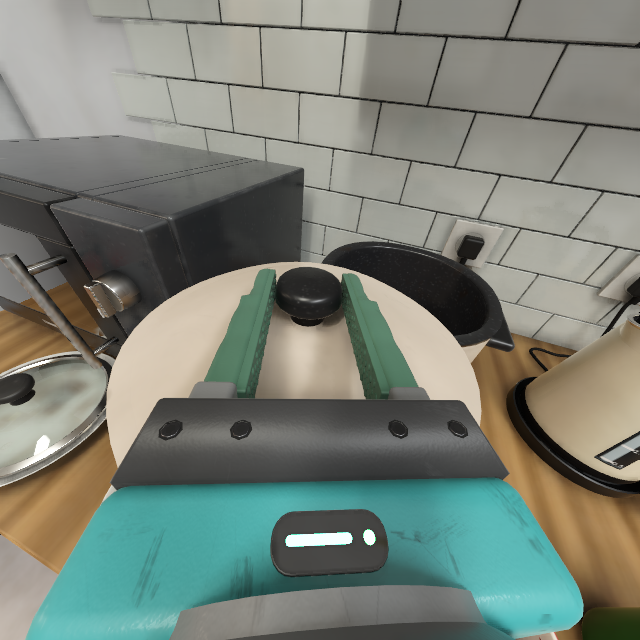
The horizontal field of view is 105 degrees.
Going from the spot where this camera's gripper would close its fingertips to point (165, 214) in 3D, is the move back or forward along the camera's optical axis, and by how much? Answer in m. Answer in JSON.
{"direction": "forward", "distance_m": 0.062}

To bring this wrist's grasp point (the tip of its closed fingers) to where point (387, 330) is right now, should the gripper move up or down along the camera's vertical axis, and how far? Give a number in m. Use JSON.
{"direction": "down", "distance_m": 0.030}

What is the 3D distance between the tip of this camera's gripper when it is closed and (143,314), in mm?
235

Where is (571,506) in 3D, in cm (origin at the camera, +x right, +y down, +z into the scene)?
(32.7, 24.2, 31.5)

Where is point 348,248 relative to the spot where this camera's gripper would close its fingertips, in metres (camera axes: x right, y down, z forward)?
(0.054, -0.091, 0.229)

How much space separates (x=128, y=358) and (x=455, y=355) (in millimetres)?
224

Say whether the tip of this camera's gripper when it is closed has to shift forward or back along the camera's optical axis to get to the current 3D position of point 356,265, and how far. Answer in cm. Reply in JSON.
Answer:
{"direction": "forward", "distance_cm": 26.2}

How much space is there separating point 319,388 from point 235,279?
0.139 metres

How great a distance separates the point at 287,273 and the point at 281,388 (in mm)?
69

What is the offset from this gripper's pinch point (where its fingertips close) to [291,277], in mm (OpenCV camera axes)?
(-10, 0, -18)

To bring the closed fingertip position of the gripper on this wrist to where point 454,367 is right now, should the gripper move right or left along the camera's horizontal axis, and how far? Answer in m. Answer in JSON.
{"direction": "right", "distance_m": 0.102}

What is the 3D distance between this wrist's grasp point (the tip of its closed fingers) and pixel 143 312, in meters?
0.231

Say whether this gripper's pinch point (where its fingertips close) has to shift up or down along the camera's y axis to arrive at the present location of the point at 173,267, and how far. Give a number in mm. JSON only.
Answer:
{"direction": "up", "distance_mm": 27}

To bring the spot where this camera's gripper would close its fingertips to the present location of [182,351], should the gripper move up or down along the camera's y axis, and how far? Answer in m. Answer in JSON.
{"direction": "down", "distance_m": 0.045}

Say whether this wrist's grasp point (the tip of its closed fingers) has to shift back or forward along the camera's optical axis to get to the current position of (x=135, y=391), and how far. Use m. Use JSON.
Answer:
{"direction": "back", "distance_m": 0.031}

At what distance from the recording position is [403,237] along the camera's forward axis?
52.6cm

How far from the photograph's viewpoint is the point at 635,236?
0.400 meters

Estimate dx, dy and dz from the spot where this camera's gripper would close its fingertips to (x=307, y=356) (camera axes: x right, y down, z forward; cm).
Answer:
(0.0, 4.7, -2.6)

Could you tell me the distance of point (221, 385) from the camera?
0.074 metres

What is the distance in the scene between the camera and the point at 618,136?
34.4 cm
